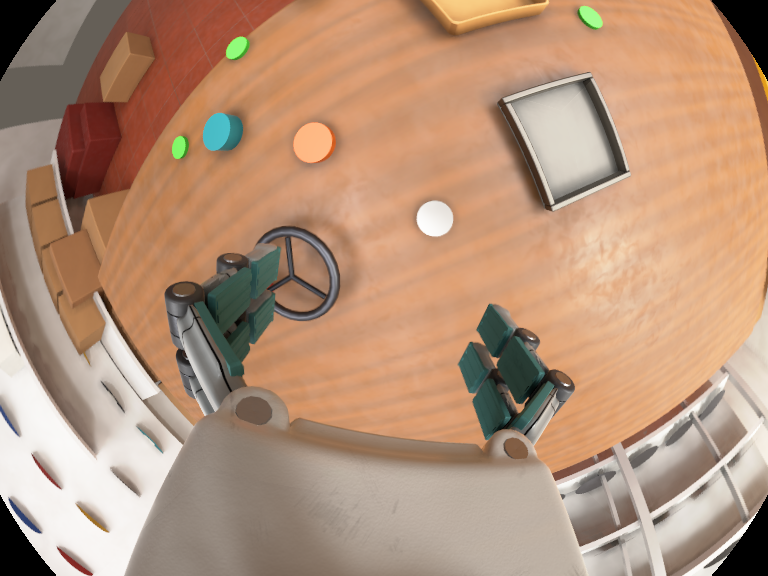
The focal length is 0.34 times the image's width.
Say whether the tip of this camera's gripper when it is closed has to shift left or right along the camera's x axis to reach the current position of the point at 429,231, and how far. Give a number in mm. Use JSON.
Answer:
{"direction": "right", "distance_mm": 59}

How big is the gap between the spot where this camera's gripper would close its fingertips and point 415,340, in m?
0.253

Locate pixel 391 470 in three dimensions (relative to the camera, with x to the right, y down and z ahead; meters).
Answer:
(0.001, 0.034, 0.040)

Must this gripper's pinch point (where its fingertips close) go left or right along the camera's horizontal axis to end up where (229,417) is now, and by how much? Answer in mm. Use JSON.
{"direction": "left", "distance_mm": 27}

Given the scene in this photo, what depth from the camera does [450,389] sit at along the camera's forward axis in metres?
0.419

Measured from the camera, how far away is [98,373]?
1.049m

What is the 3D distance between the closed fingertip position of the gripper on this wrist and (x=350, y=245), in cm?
21.0

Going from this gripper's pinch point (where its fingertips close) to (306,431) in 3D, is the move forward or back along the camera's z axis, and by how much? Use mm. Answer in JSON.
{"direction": "back", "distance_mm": 100}

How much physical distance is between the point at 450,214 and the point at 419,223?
0.039 metres

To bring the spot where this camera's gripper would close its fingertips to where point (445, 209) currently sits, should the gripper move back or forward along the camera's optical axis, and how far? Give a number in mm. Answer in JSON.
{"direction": "forward", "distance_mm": 151}

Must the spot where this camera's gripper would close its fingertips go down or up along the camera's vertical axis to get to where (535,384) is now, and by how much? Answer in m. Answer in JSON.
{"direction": "down", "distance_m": 0.026}

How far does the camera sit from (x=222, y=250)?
376 mm

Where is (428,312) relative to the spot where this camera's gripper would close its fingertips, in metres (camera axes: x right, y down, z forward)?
(0.066, 0.021, 0.217)

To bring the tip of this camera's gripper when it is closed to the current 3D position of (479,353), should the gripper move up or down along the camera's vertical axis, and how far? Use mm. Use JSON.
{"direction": "down", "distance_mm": 25}

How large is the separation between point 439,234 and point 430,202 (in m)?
0.041

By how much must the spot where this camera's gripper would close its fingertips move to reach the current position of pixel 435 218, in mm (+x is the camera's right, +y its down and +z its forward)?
(65, -98, 157)

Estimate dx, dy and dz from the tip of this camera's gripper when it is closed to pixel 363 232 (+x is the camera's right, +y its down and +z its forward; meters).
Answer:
(-0.023, -0.085, 0.184)

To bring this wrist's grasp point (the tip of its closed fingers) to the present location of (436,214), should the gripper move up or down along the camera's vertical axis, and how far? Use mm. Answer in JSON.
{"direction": "up", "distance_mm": 102}

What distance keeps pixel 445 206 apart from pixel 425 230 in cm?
3.9

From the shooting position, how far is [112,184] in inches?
49.31
